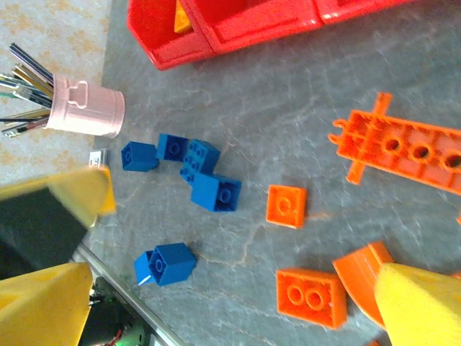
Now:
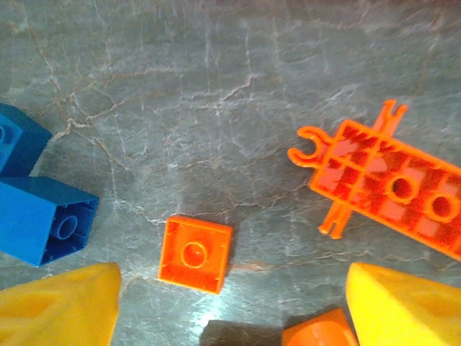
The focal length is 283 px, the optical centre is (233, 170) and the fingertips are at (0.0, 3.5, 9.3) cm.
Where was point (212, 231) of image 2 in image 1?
[291, 190]
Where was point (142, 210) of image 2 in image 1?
[261, 186]
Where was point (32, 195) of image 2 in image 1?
[209, 177]
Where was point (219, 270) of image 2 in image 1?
[297, 213]
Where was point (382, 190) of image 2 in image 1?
[380, 149]
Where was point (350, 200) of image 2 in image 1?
[360, 158]
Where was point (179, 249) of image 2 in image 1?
[276, 202]
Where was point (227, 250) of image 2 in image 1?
[302, 201]
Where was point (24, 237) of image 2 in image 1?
[206, 197]
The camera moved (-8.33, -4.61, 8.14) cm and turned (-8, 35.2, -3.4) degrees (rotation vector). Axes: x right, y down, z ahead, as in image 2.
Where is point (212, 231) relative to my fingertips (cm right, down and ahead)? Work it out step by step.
In image 1: (291, 190)
Lens distortion: small
Corrected for the turn = (291, 190) rotated by (8, -35.2, 3.4) degrees = (109, 147)
Shift in x = 109 - 212 = -103 px
Pixels from centre = 109 - 233 = -124 px
Depth = (focal length * move right - pixels from centre * move ahead) / shift = (283 * (-8.33) - (-124) * 8.14) / (-103) = (-2357.39 - (-1009.36)) / (-103) = -1348.03 / (-103) = 13.1 cm
Right of the camera = (x - centre x) * depth / focal length = (212 - 233) * 13.1 / 283 = -1.0 cm
Down from the camera = (y - centre y) * depth / focal length = (231 - 170) * 13.1 / 283 = 2.8 cm
From the fingertips = (right, down, depth) - fingertips = (-1.0, 2.8, 13.1) - (0.0, 3.5, 9.3) = (-1.0, -0.7, 3.8) cm
Between the fingers? no
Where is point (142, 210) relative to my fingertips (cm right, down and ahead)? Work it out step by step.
In image 1: (261, 186)
Lens distortion: small
Corrected for the turn = (261, 186) rotated by (8, -35.2, 3.4) degrees = (72, 141)
Shift in x = 72 - 142 = -70 px
Pixels from centre = 72 - 233 = -161 px
Depth = (focal length * move right - pixels from centre * move ahead) / shift = (283 * (-8.33) - (-161) * 8.14) / (-70) = (-2357.39 - (-1310.54)) / (-70) = -1046.85 / (-70) = 15.0 cm
Right of the camera = (x - centre x) * depth / focal length = (142 - 233) * 15.0 / 283 = -4.8 cm
Down from the camera = (y - centre y) * depth / focal length = (210 - 170) * 15.0 / 283 = 2.1 cm
From the fingertips = (right, down, depth) - fingertips = (-4.8, 2.1, 15.0) - (0.0, 3.5, 9.3) = (-4.8, -1.4, 5.7) cm
Between the fingers? no
